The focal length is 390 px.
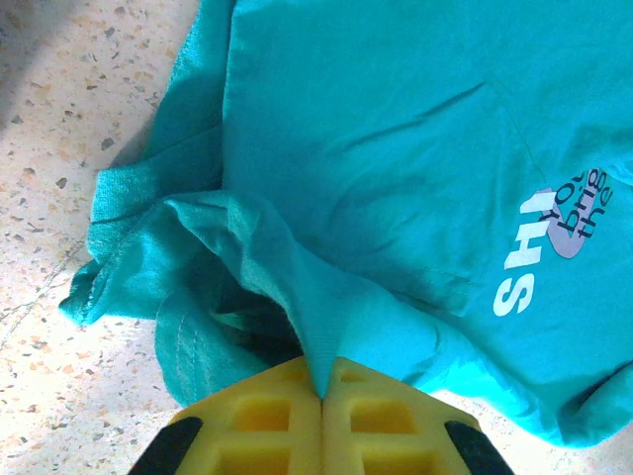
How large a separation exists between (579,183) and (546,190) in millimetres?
30

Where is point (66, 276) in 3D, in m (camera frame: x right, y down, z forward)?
(-0.086, 0.014, 0.131)

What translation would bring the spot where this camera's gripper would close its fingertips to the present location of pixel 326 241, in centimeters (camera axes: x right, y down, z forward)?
(0.3, -3.2, 7.0)

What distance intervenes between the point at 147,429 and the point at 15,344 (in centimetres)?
6.4

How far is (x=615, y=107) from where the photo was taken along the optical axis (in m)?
0.202

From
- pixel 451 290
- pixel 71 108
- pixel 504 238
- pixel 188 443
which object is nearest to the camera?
pixel 188 443

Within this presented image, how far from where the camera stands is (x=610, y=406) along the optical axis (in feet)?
1.014

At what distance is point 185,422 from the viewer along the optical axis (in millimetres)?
63

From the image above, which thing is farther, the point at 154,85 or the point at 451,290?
the point at 451,290

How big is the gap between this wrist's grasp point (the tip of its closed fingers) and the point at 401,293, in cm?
9.9

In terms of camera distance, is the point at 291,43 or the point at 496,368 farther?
the point at 496,368

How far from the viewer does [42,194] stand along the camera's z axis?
11.9cm

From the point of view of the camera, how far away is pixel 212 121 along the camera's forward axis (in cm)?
13.1

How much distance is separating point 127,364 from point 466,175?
0.167 m

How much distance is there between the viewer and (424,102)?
161 mm

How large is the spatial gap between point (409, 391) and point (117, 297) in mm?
100

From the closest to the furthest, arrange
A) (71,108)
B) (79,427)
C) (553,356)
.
(71,108)
(79,427)
(553,356)

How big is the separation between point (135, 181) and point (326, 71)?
0.255ft

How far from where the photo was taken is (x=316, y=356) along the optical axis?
0.079 metres

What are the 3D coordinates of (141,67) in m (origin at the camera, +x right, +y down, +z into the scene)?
(-0.054, -0.052, 0.118)

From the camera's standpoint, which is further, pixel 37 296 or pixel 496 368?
pixel 496 368

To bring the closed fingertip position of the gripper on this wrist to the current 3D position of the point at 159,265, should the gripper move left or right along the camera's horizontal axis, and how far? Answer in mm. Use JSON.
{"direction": "left", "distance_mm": 53}

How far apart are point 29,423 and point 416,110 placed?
0.194 metres

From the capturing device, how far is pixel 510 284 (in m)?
0.230

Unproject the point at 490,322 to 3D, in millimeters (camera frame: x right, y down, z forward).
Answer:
(106, 52, 234)

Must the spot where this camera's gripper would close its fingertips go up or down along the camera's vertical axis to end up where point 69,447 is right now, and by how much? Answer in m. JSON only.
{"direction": "down", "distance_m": 0.050}

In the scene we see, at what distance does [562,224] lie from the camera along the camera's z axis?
9.04 inches
